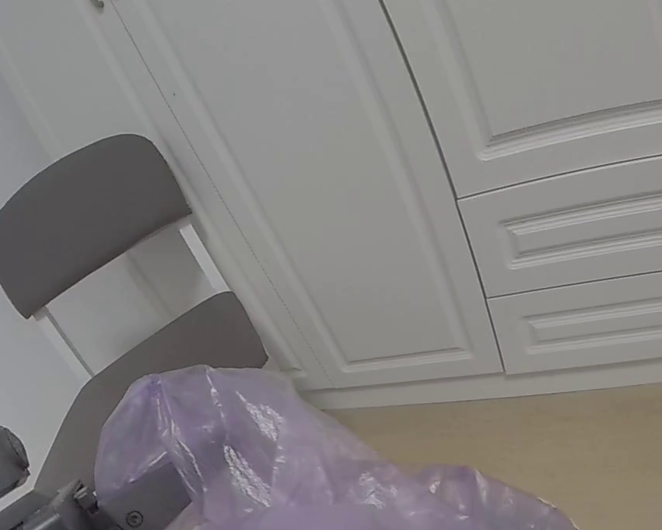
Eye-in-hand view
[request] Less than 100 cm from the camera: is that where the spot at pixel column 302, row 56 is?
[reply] Yes
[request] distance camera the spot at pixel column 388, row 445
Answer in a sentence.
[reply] It's about 80.2 cm away.
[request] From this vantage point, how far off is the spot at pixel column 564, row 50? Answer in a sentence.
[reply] It's 45.6 cm away.
